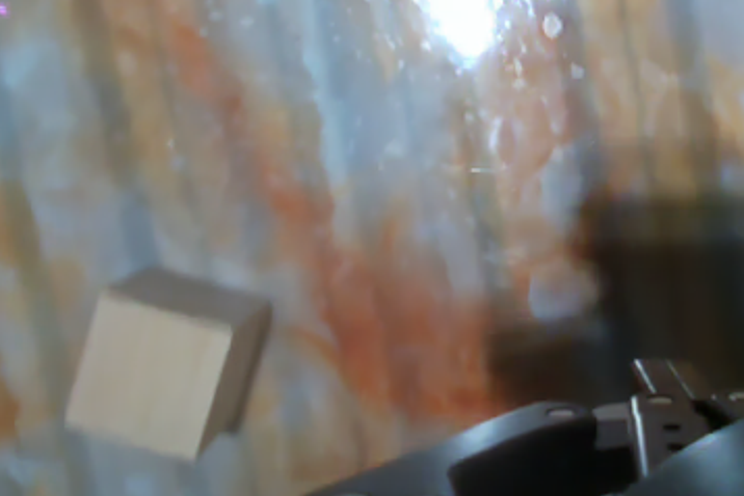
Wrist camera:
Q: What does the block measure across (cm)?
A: About 6.2 centimetres.
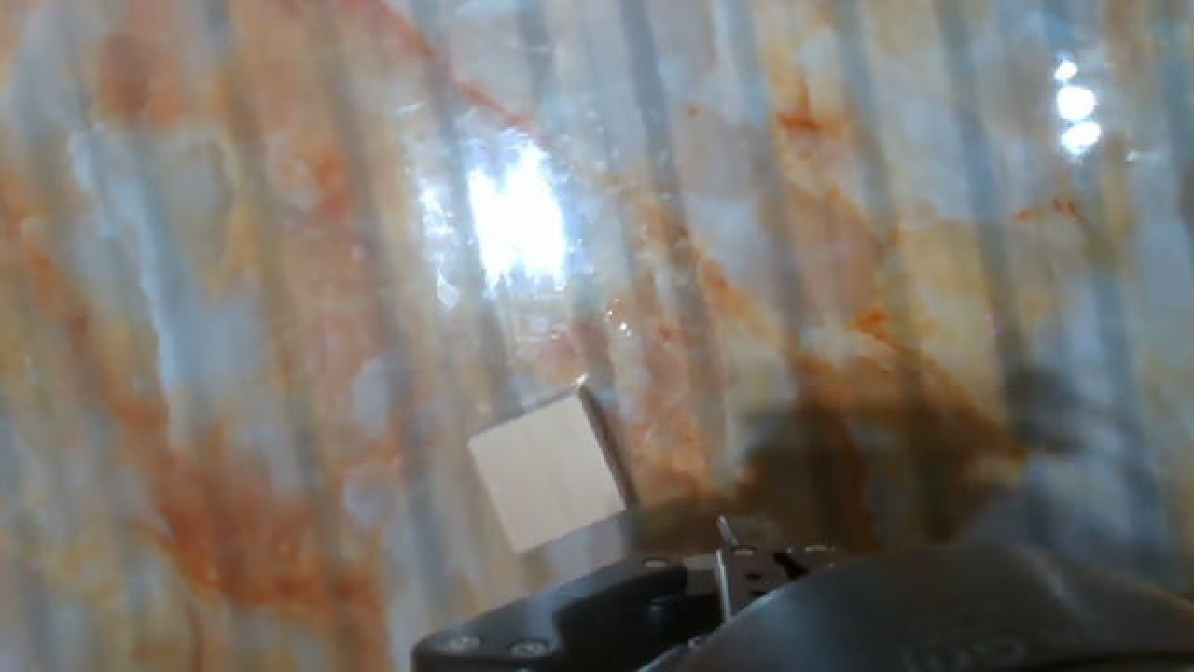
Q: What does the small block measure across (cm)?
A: About 4.8 centimetres.
